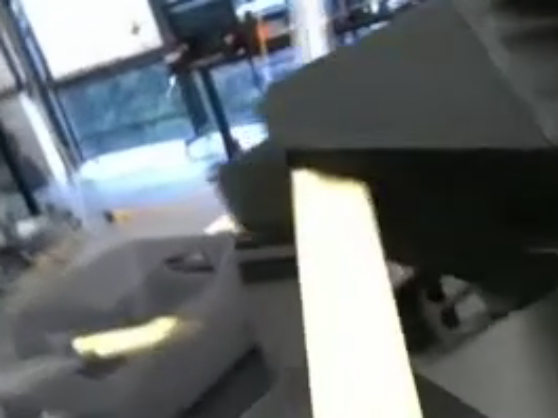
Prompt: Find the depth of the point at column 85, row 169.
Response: Approximately 509.8cm.

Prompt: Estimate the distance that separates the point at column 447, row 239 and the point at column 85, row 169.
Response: Approximately 518.0cm.

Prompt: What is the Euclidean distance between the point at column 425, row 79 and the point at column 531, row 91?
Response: Approximately 1.6cm.

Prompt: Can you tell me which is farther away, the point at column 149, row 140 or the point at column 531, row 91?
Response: The point at column 149, row 140.

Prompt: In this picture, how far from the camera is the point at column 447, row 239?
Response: Approximately 13.1cm.

